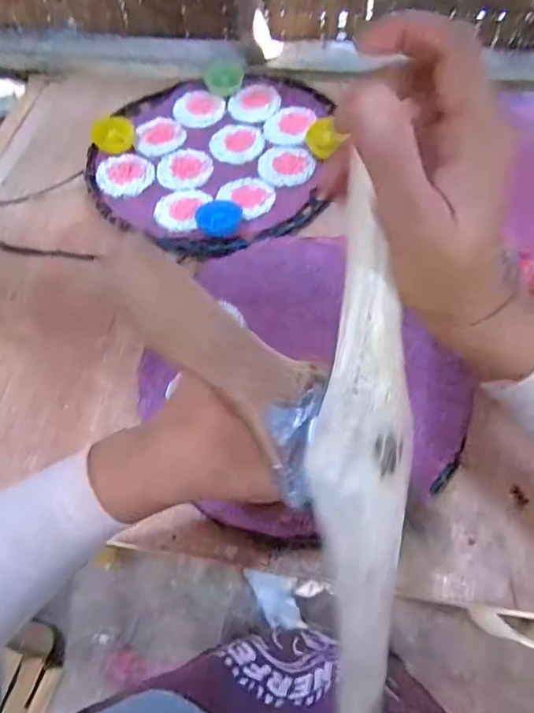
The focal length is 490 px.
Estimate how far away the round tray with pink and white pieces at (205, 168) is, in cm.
70.9
